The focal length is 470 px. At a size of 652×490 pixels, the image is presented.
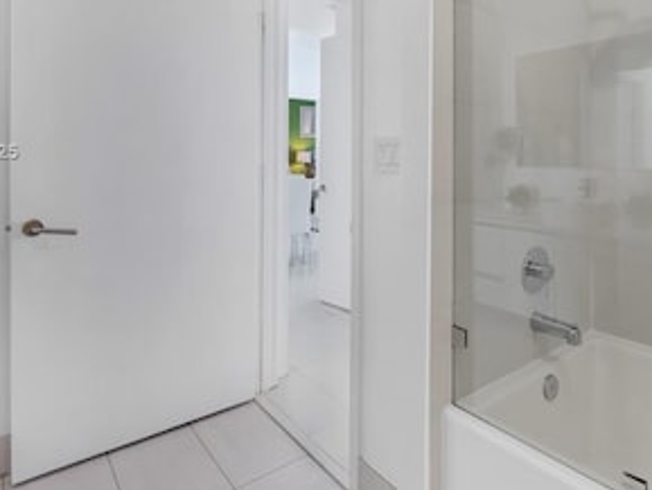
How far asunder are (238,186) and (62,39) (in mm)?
829

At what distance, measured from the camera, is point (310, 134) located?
5.70 meters

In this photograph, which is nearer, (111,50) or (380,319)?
(380,319)

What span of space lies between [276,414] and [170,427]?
408mm

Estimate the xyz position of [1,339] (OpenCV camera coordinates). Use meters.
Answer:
(-1.06, 0.27, 2.13)

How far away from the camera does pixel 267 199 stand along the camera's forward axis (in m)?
2.36

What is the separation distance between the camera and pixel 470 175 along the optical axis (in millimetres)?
1277

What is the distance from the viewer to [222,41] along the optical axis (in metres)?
2.12

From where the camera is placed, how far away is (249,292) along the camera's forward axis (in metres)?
2.41

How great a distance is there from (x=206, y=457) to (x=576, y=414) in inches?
56.0

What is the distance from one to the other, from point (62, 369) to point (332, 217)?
1.95 meters

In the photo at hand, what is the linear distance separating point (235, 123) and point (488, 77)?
130 centimetres

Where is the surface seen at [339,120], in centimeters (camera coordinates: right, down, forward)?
(15, -96, 352)

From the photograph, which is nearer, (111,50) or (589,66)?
(589,66)

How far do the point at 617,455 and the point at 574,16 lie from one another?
3.76 feet

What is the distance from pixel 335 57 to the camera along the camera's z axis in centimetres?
345

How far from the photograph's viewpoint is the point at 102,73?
1.96 m

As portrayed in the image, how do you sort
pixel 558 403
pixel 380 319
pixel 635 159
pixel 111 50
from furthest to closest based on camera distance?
pixel 111 50 → pixel 380 319 → pixel 558 403 → pixel 635 159

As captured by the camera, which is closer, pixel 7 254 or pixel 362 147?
pixel 362 147

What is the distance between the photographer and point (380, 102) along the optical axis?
1.44 meters

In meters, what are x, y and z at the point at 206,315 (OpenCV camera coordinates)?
(-0.44, 0.25, 2.33)

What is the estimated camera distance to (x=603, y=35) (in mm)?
1092

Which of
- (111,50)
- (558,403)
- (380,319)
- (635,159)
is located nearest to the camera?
(635,159)
